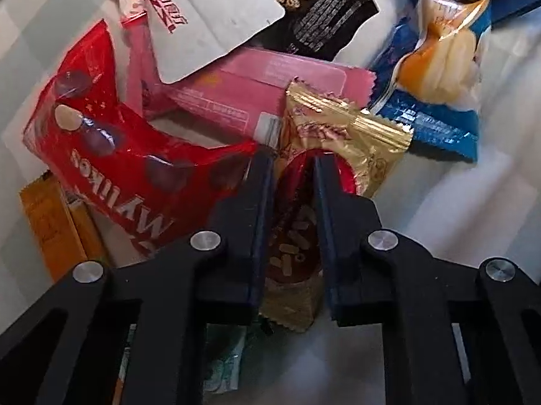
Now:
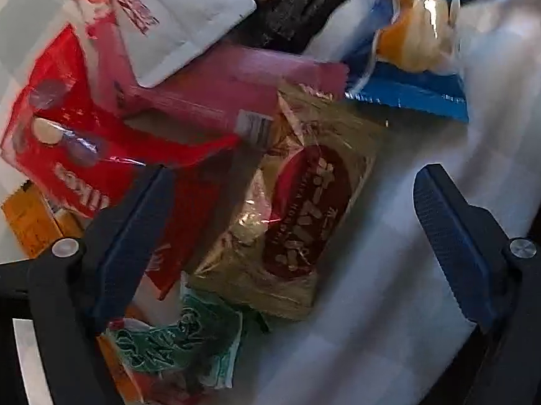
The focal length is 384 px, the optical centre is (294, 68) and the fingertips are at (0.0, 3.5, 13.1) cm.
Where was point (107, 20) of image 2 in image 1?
[140, 20]
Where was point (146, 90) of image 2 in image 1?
[168, 87]
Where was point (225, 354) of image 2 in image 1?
[227, 358]
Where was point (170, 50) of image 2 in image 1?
[194, 49]
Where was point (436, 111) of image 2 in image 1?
[448, 147]
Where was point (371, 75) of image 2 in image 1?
[388, 101]
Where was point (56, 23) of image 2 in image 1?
[92, 21]
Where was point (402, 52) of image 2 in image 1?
[421, 84]
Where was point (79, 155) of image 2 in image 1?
[95, 144]
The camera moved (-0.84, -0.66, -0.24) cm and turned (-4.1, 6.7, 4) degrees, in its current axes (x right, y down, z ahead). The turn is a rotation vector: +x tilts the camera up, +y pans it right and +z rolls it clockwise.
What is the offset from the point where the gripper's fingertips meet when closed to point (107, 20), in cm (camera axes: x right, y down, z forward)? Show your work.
In image 1: (140, 20)
Lens distortion: too large to triangulate
Estimated depth ≈ 17.5 cm
Right of the camera ≈ -9.3 cm
Down from the camera ≈ -2.4 cm
From the fingertips = (right, down, depth) - fingertips = (-9.3, -2.4, 17.5) - (0.0, 3.5, 13.1) = (-9.3, -5.9, 4.4) cm
Would closing now pinch that exact spot? no
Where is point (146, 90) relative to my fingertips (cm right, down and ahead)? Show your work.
In image 1: (168, 87)
Lens distortion: too large to triangulate
Estimated depth ≈ 14.7 cm
Right of the camera ≈ -6.0 cm
Down from the camera ≈ 0.9 cm
From the fingertips = (right, down, depth) - fingertips = (-6.0, 0.9, 14.7) - (0.0, 3.5, 13.1) = (-6.0, -2.6, 1.6) cm
Would closing now pinch that exact spot? no
